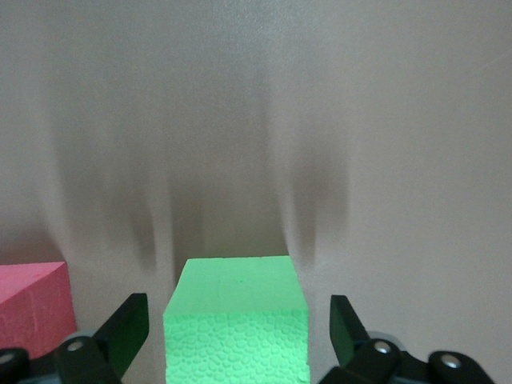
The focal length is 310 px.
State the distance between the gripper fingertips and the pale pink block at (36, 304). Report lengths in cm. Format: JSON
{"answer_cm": 10.0}

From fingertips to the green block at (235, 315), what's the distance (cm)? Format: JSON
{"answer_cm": 5.3}

